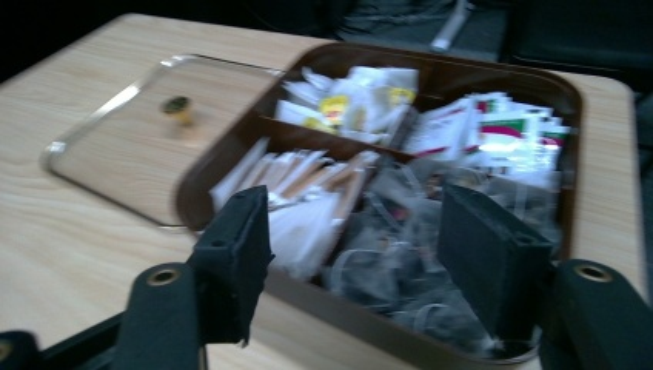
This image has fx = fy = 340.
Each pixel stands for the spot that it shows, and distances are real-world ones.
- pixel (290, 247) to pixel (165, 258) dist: 129 mm
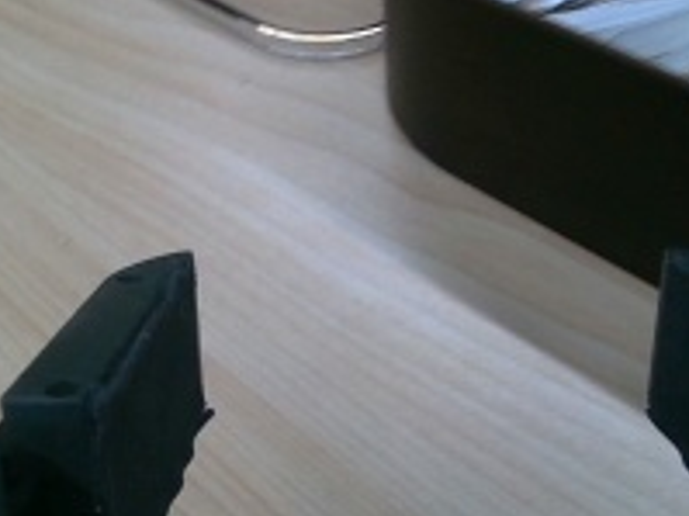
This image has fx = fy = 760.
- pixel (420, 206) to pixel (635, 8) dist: 72 mm
